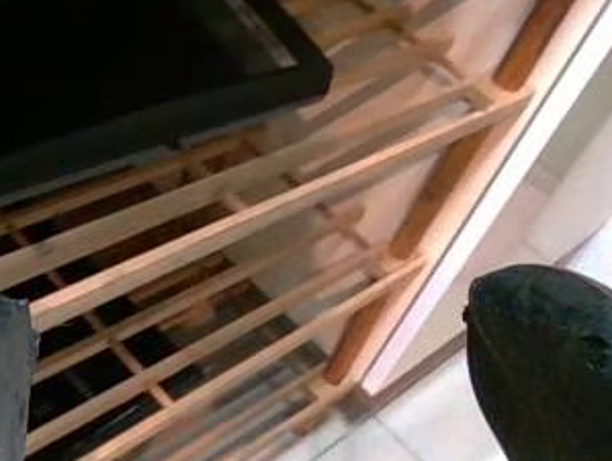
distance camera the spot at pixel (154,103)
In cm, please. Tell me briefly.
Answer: Estimated at 43.2 cm.
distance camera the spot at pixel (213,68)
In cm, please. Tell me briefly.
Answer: Estimated at 47.0 cm.
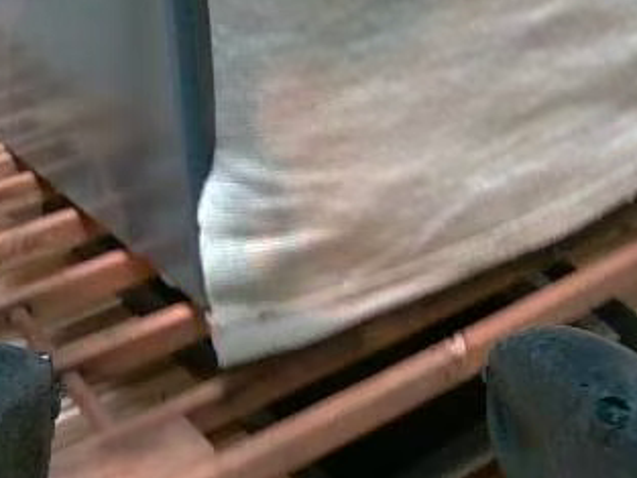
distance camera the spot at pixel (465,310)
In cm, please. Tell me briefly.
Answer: Estimated at 31.8 cm.
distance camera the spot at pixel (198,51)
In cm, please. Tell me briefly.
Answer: Estimated at 23.2 cm.
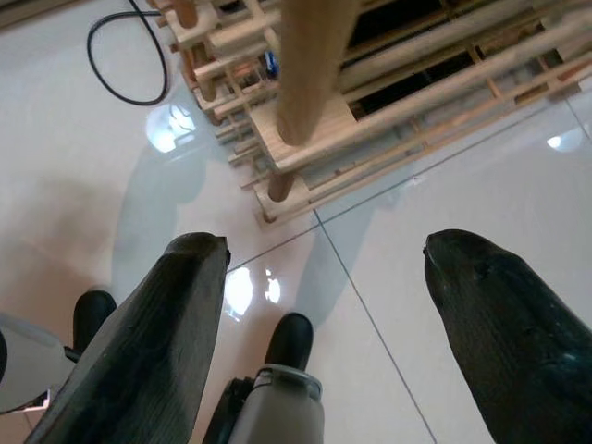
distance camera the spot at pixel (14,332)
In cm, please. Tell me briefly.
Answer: Estimated at 36.6 cm.
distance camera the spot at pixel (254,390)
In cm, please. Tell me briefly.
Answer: Estimated at 28.7 cm.
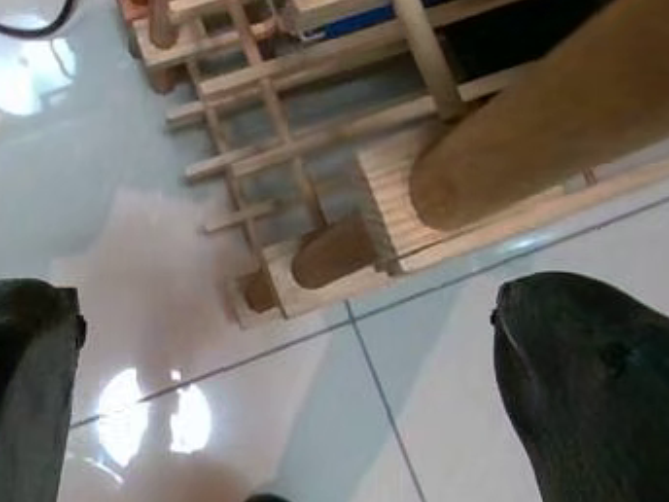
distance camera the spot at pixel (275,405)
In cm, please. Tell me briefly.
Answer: Estimated at 67.5 cm.
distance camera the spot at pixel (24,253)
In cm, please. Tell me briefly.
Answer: Estimated at 64.9 cm.
